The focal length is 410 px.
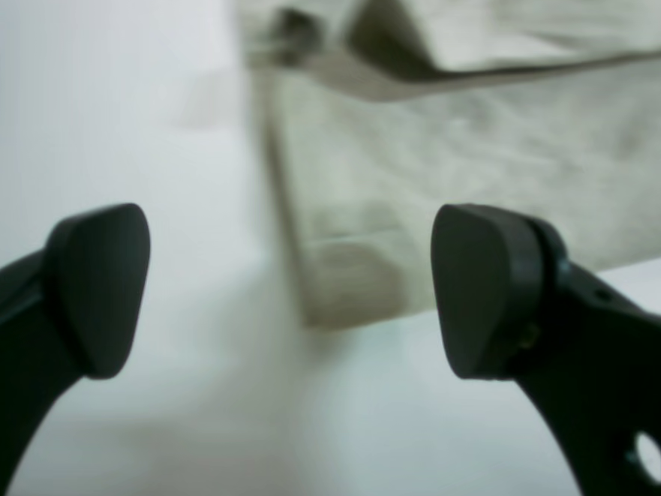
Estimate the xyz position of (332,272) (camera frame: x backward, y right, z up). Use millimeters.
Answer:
(-140, 0, -8)

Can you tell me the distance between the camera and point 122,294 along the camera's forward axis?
8.8 cm

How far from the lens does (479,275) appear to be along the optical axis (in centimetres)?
8.1

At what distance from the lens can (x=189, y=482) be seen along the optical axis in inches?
5.45

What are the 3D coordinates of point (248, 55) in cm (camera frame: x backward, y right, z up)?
(-16.9, -3.4, 8.0)

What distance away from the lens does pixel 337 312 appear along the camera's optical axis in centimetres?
13.7

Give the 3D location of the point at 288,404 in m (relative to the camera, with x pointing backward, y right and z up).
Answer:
(-0.139, -0.015, -0.054)

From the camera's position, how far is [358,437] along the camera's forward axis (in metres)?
0.134

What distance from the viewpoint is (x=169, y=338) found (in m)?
0.149

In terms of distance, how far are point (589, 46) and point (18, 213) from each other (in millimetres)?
237

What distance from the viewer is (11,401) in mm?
61

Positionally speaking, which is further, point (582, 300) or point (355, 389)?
point (355, 389)

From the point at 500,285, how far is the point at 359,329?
0.073 meters

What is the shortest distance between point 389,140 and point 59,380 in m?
0.127

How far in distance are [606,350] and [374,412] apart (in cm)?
8.5

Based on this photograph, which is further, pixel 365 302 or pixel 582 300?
pixel 365 302

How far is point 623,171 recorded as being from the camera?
137mm

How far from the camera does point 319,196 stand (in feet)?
0.485

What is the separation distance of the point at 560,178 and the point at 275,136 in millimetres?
102

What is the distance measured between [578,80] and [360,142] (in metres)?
0.078

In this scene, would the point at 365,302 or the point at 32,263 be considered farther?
the point at 365,302
